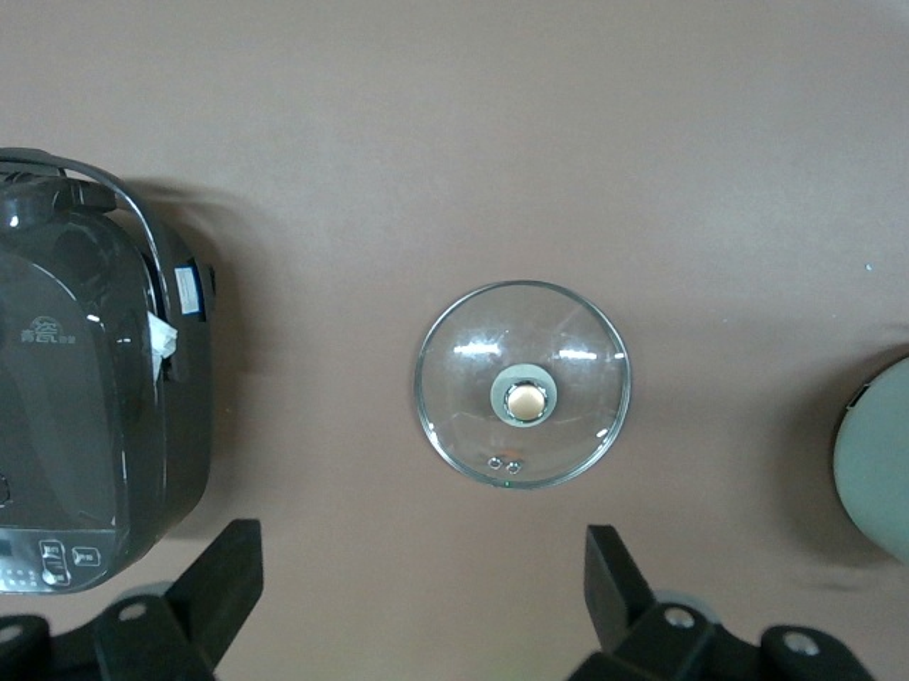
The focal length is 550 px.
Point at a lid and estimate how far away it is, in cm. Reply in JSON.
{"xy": [521, 383], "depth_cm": 56.8}
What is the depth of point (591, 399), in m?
0.623
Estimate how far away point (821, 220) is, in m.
0.583
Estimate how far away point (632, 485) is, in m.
0.639
